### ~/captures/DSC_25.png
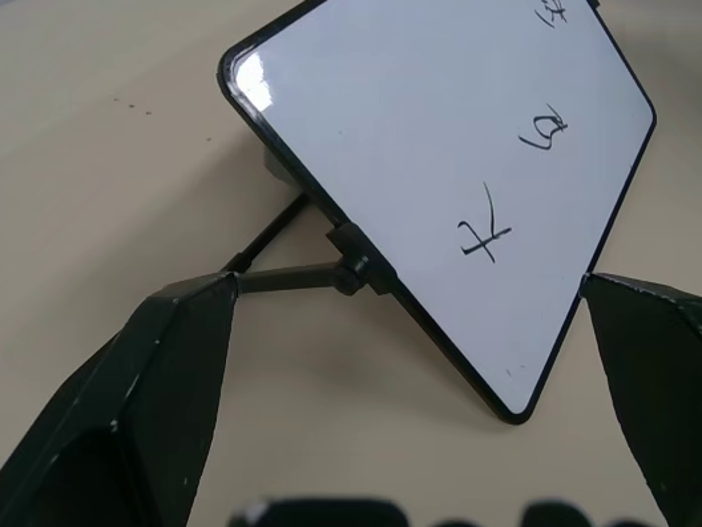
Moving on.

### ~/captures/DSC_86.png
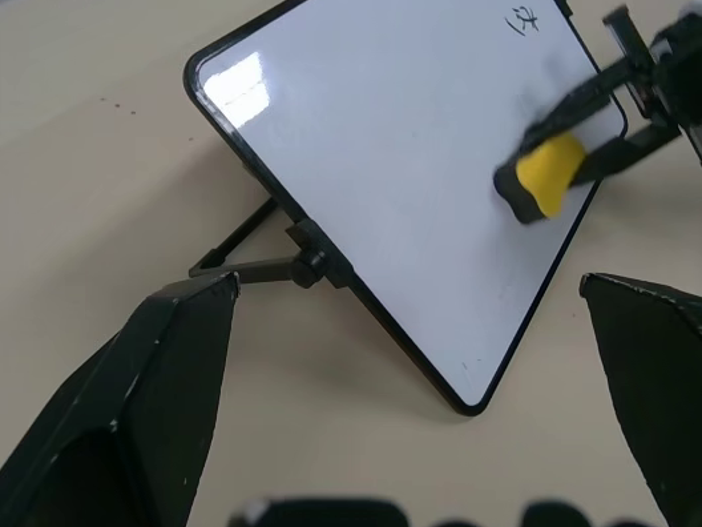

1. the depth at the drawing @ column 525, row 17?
Maybe 0.298 meters.
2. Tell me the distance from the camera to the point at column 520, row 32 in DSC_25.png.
About 0.266 meters from the camera.
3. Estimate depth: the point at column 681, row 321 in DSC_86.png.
I'd estimate 0.073 meters.
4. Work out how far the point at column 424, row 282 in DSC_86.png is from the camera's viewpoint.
The camera is 0.227 meters from the point at column 424, row 282 in DSC_86.png.
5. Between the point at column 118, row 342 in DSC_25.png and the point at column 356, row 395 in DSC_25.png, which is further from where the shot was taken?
The point at column 356, row 395 in DSC_25.png is further.
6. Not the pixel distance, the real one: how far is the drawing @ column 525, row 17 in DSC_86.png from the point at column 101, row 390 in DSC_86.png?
About 0.313 meters.
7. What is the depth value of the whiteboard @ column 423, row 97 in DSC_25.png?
The depth is 0.217 meters.
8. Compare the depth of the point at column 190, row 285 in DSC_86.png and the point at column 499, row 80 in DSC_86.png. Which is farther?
the point at column 499, row 80 in DSC_86.png
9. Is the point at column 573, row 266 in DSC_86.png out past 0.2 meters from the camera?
yes
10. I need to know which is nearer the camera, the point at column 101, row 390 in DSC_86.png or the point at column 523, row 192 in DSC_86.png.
Going with the point at column 101, row 390 in DSC_86.png.
